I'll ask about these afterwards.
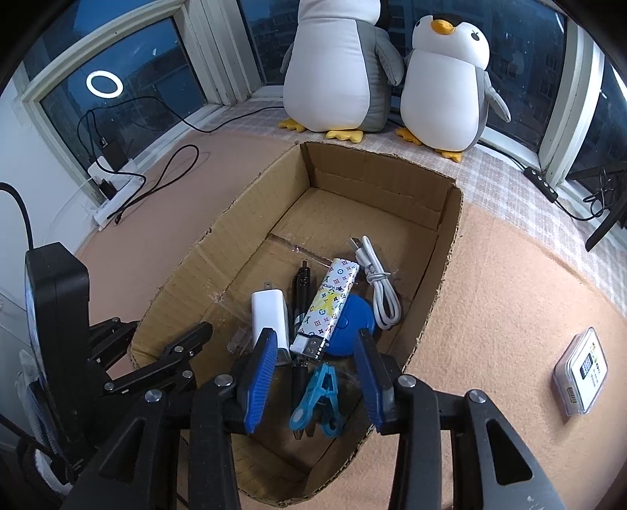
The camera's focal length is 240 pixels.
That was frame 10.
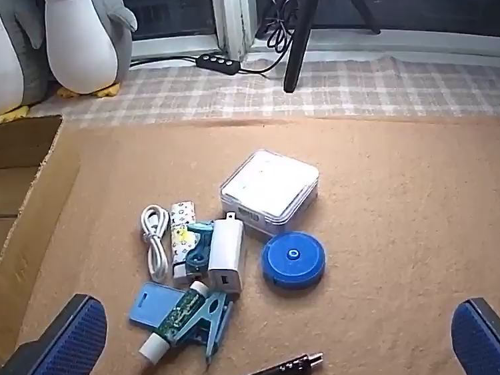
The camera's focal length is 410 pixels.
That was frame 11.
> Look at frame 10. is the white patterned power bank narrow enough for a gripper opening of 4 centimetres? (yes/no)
yes
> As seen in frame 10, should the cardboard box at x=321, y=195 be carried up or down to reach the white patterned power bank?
down
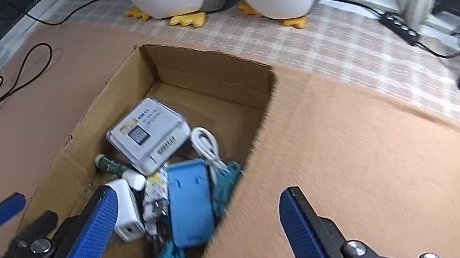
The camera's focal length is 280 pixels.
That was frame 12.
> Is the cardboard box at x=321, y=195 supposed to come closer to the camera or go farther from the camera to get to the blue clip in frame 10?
closer
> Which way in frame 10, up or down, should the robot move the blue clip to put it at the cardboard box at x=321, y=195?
up
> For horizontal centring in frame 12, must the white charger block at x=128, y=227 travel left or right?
right
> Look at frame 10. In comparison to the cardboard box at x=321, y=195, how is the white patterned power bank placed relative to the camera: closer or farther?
closer
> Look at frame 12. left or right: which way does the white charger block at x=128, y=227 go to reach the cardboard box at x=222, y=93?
right
